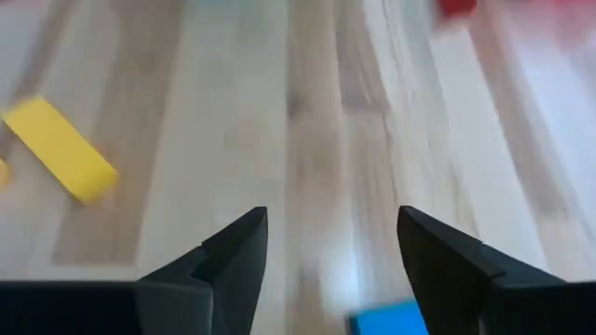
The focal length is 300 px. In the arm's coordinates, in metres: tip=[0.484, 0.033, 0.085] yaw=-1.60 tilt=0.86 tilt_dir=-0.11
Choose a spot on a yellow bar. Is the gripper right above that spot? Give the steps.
Yellow bar: pixel (86, 173)
Going straight down, the gripper lands at: (307, 265)
Offset right in the picture ≈ -0.133 m
Offset up in the picture ≈ 0.046 m
Picture right, in the arm's axes = (cos(yaw), sin(yaw)) = (cos(-1.60), sin(-1.60)) = (-0.029, -1.000)
Picture up, in the arm's axes = (-sin(yaw), cos(yaw)) = (1.000, -0.029)
Move = offset right × picture right + offset up × picture up = -0.133 × (-0.029, -1.000) + 0.046 × (1.000, -0.029) = (0.050, 0.132) m
New position = tip + move = (0.484, 0.033) + (0.050, 0.132) = (0.534, 0.165) m
Length of the move = √(0.050² + 0.132²) = 0.141 m
Lined up (within 0.02 m)? 0.141 ≥ 0.02, so no
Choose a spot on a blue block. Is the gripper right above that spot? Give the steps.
Blue block: pixel (392, 320)
Going straight down, the gripper lands at: (307, 265)
Offset right in the picture ≈ 0.044 m
Offset up in the picture ≈ -0.031 m
Picture right, in the arm's axes = (cos(yaw), sin(yaw)) = (cos(-1.60), sin(-1.60)) = (-0.029, -1.000)
Picture up, in the arm's axes = (-sin(yaw), cos(yaw)) = (1.000, -0.029)
Move = offset right × picture right + offset up × picture up = 0.044 × (-0.029, -1.000) + (-0.031) × (1.000, -0.029) = (-0.032, -0.043) m
New position = tip + move = (0.484, 0.033) + (-0.032, -0.043) = (0.452, -0.010) m
Length of the move = √((-0.032)² + (-0.043)²) = 0.054 m
Lined up (within 0.02 m)? 0.054 ≥ 0.02, so no
